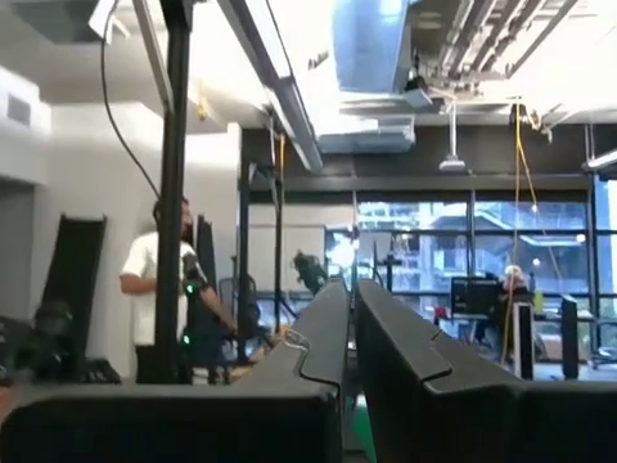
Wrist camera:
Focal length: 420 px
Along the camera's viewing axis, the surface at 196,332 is seven feet out.
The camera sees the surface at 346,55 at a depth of ten feet.
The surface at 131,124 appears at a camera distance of sixteen feet.
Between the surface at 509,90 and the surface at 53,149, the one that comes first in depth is the surface at 509,90.
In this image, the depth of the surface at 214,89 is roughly fourteen feet.
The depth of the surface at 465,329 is fifteen feet.
